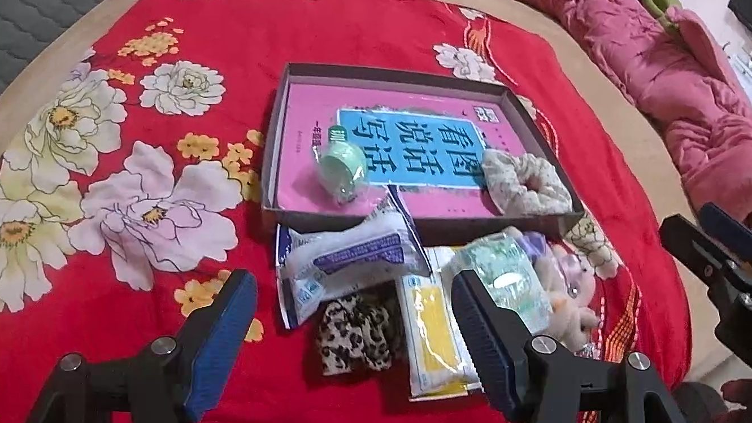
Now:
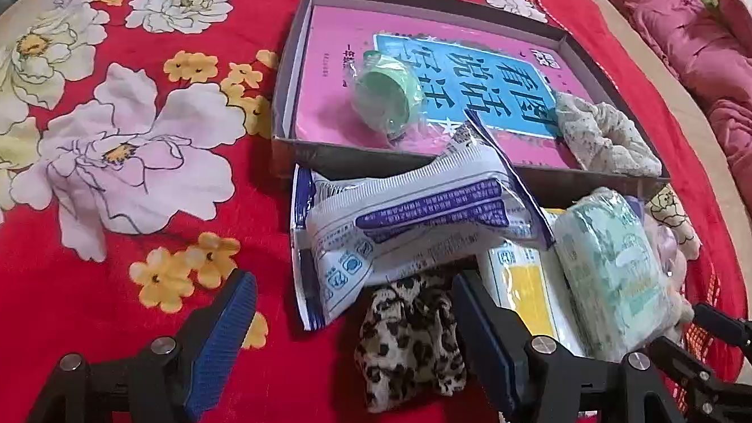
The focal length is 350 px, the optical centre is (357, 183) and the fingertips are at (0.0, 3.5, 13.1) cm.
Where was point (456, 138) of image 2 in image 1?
[378, 205]
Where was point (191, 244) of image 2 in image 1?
[213, 277]
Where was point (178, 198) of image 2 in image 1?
[202, 248]
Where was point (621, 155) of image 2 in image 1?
[530, 200]
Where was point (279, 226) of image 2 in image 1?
[268, 264]
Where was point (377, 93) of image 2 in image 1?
[332, 170]
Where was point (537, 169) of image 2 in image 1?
[448, 219]
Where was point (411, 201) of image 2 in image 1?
[345, 249]
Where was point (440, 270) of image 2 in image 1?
[371, 290]
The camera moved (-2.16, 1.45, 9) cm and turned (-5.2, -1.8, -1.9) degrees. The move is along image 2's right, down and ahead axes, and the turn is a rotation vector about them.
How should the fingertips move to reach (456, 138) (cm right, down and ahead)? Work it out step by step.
Same point in image 1: (378, 205)
Lens distortion: small
Corrected for the turn = (378, 205) rotated by (5.2, 1.8, 1.9) degrees = (389, 174)
Parallax in x = 389 - 456 = -67 px
Pixels from centre = 389 - 357 = 32 px
Depth = (focal length * move right - pixels from centre * move ahead) / parallax = (350 * (-2.16) - 32 * 9) / (-67) = (-756 - 288) / (-67) = -1044 / (-67) = 15.6 cm
Right of the camera: about 4.5 cm
Down from the camera: about -2.1 cm
Offset = (right, down, depth) - fingertips = (4.5, -2.1, 15.6) - (0.0, 3.5, 13.1) = (4.5, -5.6, 2.5) cm
If I closed now, would that point be between the fingertips? no
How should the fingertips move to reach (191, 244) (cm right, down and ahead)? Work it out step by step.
Same point in image 1: (213, 277)
Lens distortion: too large to triangulate
Depth: about 13.7 cm
Right of the camera: about -7.1 cm
Down from the camera: about 2.6 cm
Offset = (right, down, depth) - fingertips = (-7.1, 2.6, 13.7) - (0.0, 3.5, 13.1) = (-7.1, -0.9, 0.6) cm
If I closed now, would that point be between the fingertips? no
